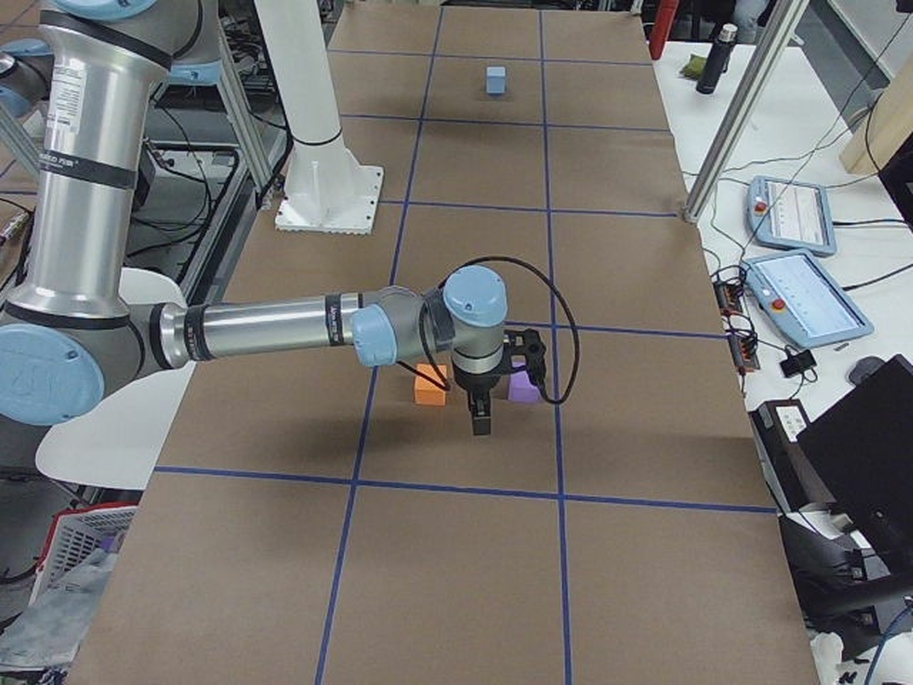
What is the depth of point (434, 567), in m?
0.932
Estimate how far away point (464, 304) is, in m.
0.618
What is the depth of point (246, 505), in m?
0.994
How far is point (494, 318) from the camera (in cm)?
63.7
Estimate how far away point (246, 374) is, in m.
1.152
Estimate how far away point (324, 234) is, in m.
1.400
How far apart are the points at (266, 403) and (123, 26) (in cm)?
75.3
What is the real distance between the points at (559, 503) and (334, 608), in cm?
44.1
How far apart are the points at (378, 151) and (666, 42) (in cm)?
133.7
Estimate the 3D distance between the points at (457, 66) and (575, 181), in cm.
72.2
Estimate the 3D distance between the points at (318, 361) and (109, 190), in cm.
64.8
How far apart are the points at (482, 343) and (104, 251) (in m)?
0.441
